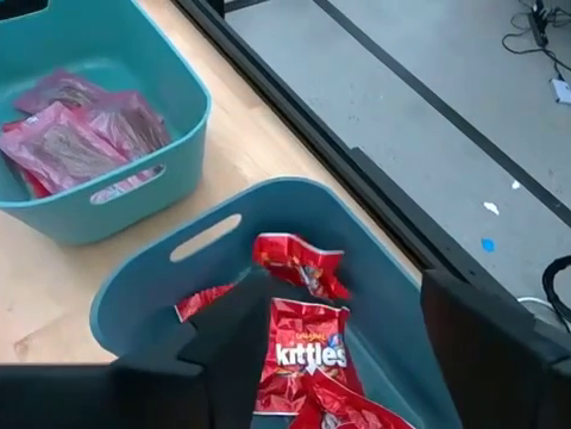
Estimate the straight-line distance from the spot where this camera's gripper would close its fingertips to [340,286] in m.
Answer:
0.149

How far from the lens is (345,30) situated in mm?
1860

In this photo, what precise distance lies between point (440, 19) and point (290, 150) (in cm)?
207.1

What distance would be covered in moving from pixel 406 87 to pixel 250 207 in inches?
65.04

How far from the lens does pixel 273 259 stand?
0.847 ft

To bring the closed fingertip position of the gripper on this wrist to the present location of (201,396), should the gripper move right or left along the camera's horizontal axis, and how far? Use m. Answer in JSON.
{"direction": "left", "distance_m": 0.031}

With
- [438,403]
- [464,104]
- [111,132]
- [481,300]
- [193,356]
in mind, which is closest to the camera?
[193,356]

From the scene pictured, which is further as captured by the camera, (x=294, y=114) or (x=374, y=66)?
(x=374, y=66)

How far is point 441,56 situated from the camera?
1.818m

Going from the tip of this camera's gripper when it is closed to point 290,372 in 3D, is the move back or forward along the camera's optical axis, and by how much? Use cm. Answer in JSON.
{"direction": "forward", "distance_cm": 12.7}

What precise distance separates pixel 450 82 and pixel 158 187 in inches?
70.36

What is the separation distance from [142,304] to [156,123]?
167mm

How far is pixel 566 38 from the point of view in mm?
1986

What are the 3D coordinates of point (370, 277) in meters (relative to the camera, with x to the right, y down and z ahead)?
(0.051, 0.038, 0.229)

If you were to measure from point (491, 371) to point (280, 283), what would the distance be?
0.689 ft

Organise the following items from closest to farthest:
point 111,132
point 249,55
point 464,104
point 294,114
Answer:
1. point 111,132
2. point 294,114
3. point 249,55
4. point 464,104

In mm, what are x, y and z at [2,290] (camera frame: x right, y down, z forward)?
(-186, 50, 264)

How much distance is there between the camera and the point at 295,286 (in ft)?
0.895

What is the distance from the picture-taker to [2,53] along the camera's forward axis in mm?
329

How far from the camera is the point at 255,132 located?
1.146 ft

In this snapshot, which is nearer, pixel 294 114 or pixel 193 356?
pixel 193 356

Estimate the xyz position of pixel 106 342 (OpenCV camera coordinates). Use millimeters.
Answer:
(-83, 60, 184)

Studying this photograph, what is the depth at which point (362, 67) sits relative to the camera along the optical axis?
1.728 m

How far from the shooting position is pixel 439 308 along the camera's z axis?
0.091 m

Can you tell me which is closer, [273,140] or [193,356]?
[193,356]

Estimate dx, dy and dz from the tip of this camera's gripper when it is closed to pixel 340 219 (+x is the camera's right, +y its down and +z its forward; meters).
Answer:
(0.015, -0.016, 0.119)

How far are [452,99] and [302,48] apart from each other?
717mm
